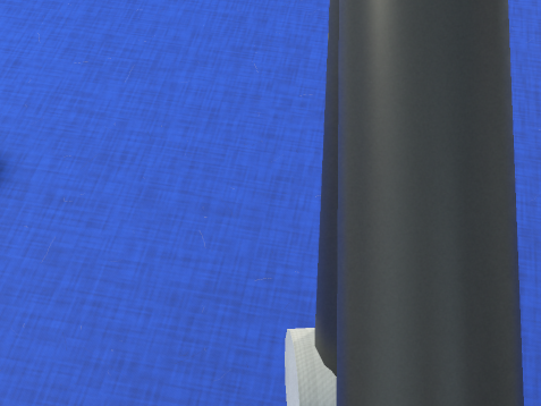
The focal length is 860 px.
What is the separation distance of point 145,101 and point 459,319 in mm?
680

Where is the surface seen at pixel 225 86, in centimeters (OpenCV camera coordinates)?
(-4.8, -12.3, 90.9)

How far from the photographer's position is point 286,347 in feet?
1.72

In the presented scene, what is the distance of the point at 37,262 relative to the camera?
0.74 metres

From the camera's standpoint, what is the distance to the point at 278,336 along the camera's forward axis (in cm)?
70.3

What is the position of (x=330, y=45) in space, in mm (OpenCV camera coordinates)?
(27, -70, 385)

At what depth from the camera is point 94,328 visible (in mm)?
701

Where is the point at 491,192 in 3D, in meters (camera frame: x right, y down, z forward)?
(0.067, -0.003, 0.262)

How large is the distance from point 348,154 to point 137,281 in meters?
0.48

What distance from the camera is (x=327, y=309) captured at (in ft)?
1.49

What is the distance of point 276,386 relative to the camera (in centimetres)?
67.2

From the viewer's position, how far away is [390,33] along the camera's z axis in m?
0.27

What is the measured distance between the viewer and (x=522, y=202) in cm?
81.2

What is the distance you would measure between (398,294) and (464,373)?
0.095 feet

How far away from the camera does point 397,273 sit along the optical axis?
0.26 meters
